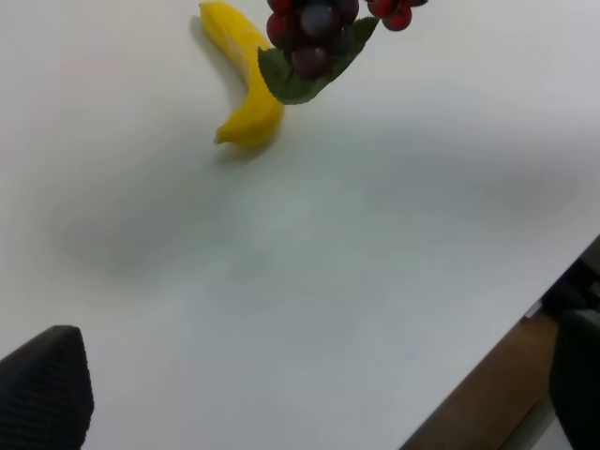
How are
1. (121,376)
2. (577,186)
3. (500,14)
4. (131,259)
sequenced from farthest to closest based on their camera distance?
1. (500,14)
2. (577,186)
3. (131,259)
4. (121,376)

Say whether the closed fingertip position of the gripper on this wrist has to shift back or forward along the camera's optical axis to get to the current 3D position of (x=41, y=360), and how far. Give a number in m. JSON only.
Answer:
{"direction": "back", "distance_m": 0.019}

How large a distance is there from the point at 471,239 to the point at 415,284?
0.062 meters

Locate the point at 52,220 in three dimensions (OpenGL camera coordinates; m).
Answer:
(-0.183, 0.004, -0.420)

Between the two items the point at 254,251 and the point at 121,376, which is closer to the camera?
the point at 121,376

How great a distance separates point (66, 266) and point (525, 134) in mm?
391

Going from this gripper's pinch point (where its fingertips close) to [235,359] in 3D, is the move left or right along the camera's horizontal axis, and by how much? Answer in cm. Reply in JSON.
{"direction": "left", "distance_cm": 4.7}

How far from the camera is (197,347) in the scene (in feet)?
1.227

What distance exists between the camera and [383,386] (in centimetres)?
36.9

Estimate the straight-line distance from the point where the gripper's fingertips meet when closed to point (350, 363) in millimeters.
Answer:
265

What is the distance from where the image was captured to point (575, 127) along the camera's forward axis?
51.6 centimetres

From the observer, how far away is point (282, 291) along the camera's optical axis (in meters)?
0.402

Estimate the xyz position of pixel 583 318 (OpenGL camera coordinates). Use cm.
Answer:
(5.3, -1.8, -11.0)

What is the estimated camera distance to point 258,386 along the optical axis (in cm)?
36.3

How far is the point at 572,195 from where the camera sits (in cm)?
47.1

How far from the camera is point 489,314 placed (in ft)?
1.326

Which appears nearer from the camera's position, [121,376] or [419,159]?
[121,376]

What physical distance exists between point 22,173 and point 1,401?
15.53 inches

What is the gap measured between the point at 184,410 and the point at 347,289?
136 mm

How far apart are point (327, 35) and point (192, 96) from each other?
24.1cm

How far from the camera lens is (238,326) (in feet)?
1.261

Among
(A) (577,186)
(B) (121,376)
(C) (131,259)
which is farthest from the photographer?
(A) (577,186)

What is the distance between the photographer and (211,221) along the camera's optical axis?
0.430m

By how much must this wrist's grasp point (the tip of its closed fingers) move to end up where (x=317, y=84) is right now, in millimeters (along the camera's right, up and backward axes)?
(4, 103, -183)

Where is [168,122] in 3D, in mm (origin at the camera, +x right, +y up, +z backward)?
(-113, 87, -483)

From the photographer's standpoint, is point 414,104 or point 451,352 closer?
point 451,352
